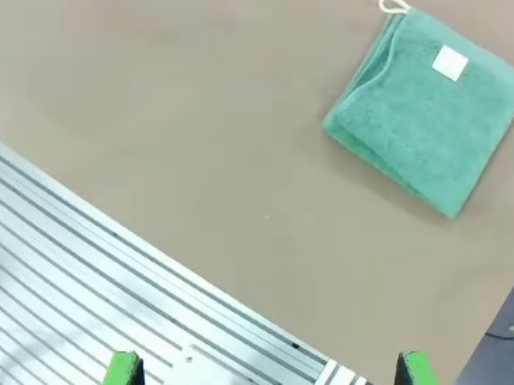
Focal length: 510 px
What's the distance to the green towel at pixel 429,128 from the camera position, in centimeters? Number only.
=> 50.6
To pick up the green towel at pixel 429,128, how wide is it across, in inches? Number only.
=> 6.6
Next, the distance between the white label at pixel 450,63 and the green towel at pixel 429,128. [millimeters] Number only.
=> 80
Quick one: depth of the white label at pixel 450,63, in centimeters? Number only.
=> 51.1
